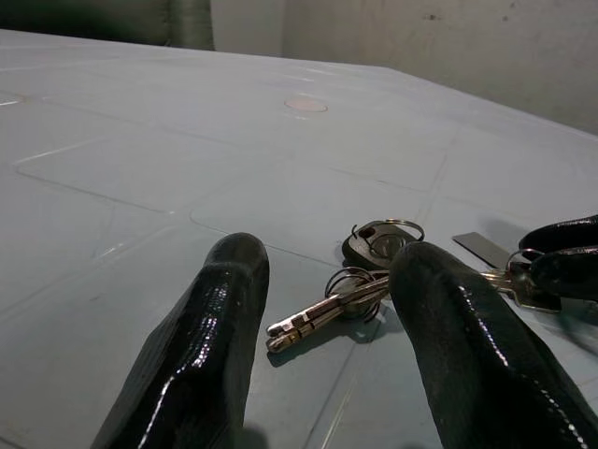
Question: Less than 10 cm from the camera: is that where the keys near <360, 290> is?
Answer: No

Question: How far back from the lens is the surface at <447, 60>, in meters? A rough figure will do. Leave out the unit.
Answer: 0.87

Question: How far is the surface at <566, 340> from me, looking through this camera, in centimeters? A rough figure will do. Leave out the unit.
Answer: 15

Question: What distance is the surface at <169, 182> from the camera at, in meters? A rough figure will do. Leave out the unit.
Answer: 0.22

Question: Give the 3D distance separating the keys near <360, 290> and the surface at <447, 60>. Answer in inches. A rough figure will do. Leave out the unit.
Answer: 35

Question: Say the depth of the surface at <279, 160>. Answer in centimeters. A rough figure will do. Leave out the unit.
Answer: 27

